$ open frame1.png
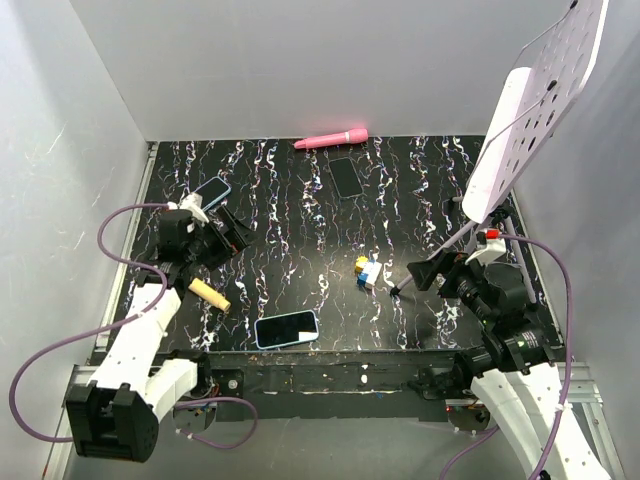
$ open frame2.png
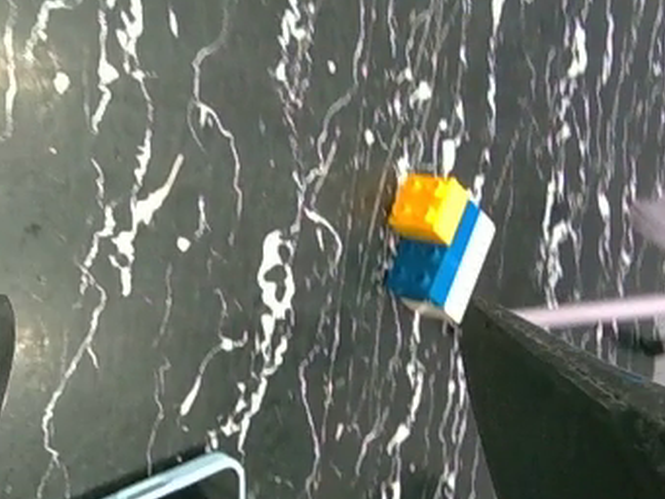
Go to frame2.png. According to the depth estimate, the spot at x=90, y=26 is 285 millimeters from the camera.
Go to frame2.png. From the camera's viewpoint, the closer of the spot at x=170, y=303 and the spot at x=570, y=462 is the spot at x=570, y=462.
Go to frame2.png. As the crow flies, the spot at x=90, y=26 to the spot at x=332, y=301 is 198 millimeters.
